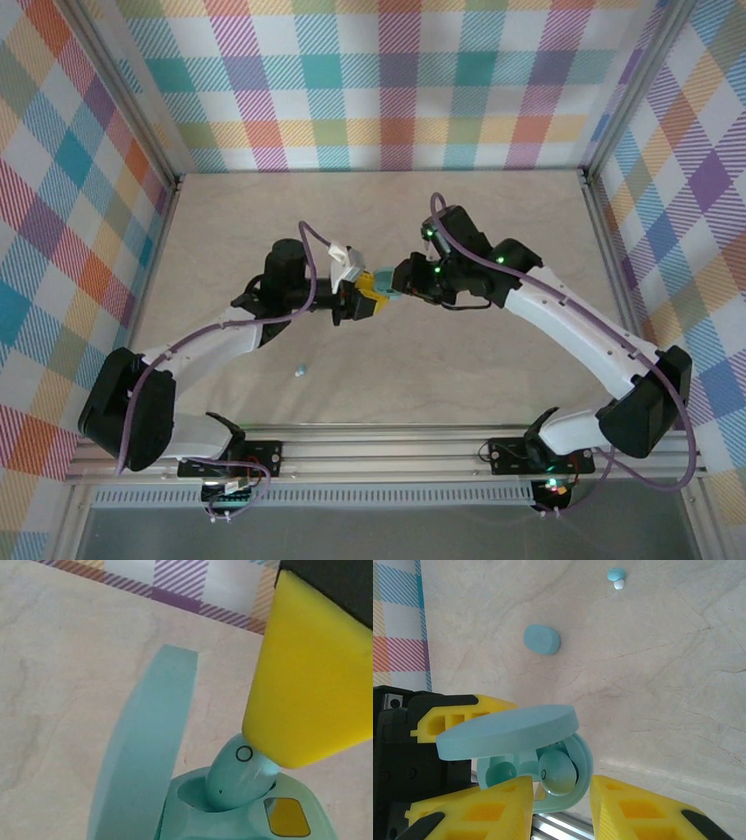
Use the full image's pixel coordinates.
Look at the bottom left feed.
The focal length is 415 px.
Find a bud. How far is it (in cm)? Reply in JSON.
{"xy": [239, 773], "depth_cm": 9.3}
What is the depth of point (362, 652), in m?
0.062
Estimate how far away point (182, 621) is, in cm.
61.2
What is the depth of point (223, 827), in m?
0.084
